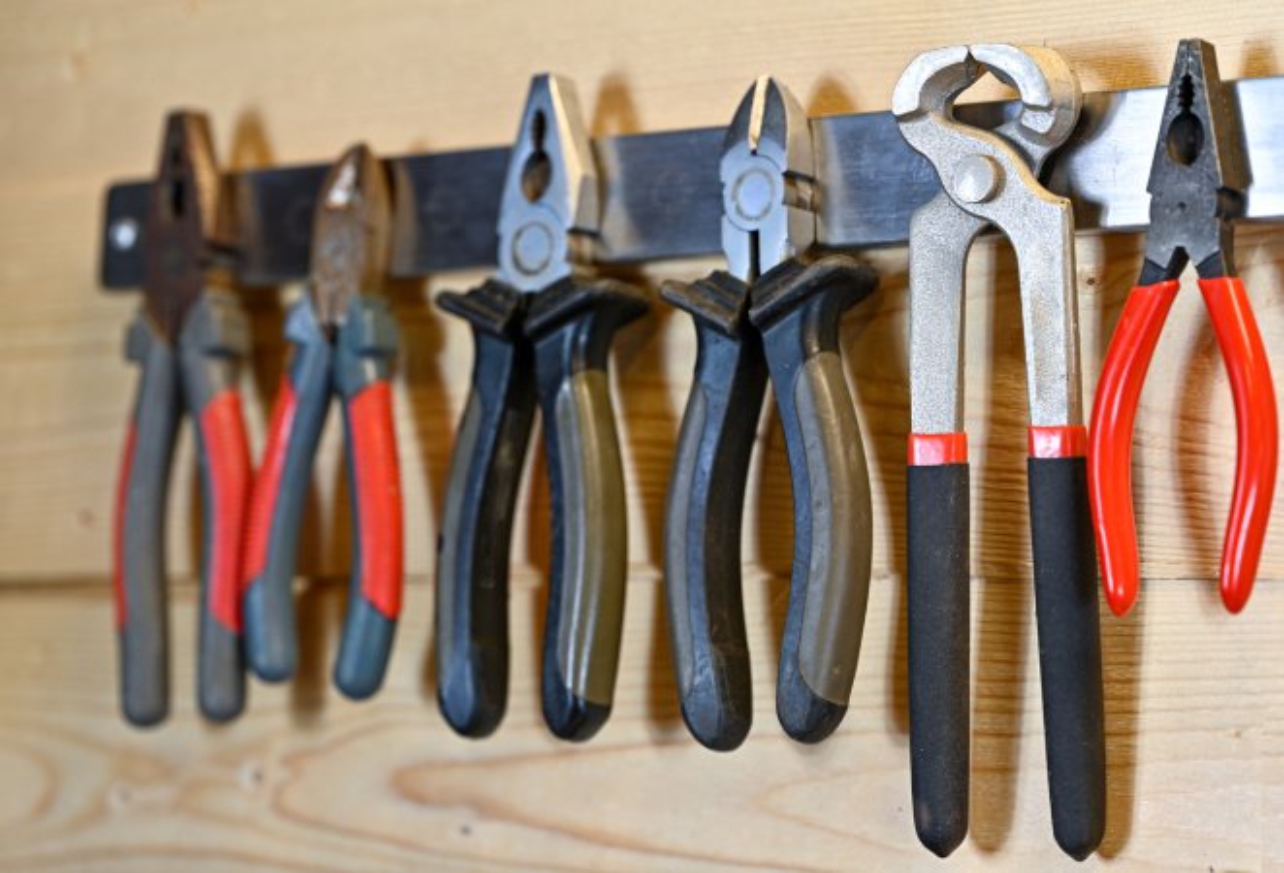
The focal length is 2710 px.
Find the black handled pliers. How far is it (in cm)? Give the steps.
Position in the image: (726, 420)
Edges: (732, 745), (772, 82)
Size in pixels = √((772 − 732)² + (745 − 82)²) = 664 px
Physical size ≈ 18.6 cm
Distance from the camera = focal length × physical size / size in pixels = 2710 × 18.6 / 664 = 75.9 cm
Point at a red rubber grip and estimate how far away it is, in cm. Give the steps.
Position in the image: (1120, 439)
Edges: (1116, 614), (1139, 288)
Size in pixels = √((1139 − 1116)² + (614 − 288)²) = 327 px
Physical size ≈ 8.6 cm
Distance from the camera = focal length × physical size / size in pixels = 2710 × 8.6 / 327 = 71.3 cm
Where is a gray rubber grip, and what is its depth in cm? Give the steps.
Position in the image: (819, 489)
Edges: (811, 264), (823, 738)
Size in pixels = √((823 − 811)² + (738 − 264)²) = 474 px
Physical size ≈ 12.9 cm
Distance from the camera = focal length × physical size / size in pixels = 2710 × 12.9 / 474 = 73.8 cm
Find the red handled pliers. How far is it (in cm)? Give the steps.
Position in the image: (307, 390)
Edges: (334, 681), (357, 146)
Size in pixels = √((357 − 334)² + (681 − 146)²) = 535 px
Physical size ≈ 16.3 cm
Distance from the camera = focal length × physical size / size in pixels = 2710 × 16.3 / 535 = 82.6 cm
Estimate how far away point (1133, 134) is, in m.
0.750
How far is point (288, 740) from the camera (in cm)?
87.7
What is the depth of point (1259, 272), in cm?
75.2
